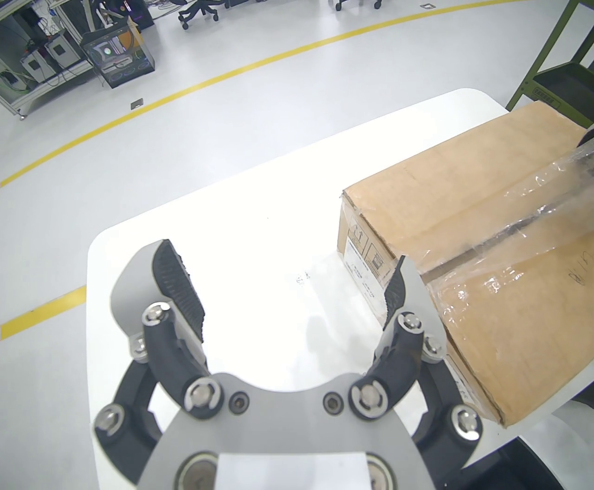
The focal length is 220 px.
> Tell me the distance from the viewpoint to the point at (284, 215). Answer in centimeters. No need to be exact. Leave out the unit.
43
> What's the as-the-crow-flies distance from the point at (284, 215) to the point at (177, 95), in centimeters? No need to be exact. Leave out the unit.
208
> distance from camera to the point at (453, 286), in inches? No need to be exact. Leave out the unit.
7
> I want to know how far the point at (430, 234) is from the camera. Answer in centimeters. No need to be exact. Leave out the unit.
21
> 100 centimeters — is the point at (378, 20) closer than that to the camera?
No.
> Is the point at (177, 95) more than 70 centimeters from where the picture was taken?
Yes.
